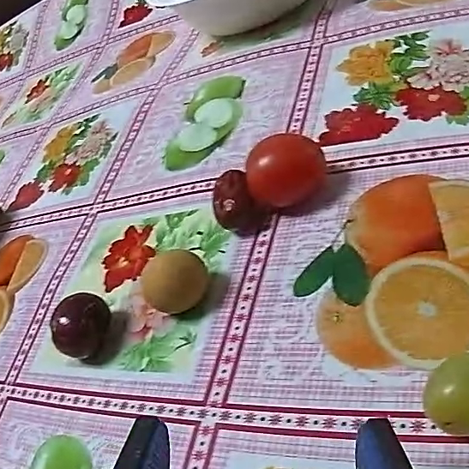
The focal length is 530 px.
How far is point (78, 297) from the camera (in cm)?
22.1
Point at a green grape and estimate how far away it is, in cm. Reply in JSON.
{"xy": [462, 393], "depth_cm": 13.2}
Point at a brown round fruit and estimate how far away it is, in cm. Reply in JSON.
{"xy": [175, 281], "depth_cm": 20.5}
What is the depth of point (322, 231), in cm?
21.4
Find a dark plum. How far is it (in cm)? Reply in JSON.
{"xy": [81, 327], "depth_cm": 21.5}
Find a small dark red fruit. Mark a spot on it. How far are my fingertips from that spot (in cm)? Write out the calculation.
Where the fingertips would meet: pixel (261, 439), depth: about 12.9 cm
Small dark red fruit: pixel (231, 200), depth: about 22.5 cm
Forward = object depth - fingertip depth = 22.5 - 12.9 = 9.6 cm
Right of the fingertips: about -1.2 cm
Down from the fingertips: about -7.7 cm
Straight-line distance = sqrt(forward^2 + right^2 + down^2) = sqrt(9.6^2 + (-1.2)^2 + (-7.7)^2) = 12.4 cm
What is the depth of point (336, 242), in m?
0.207
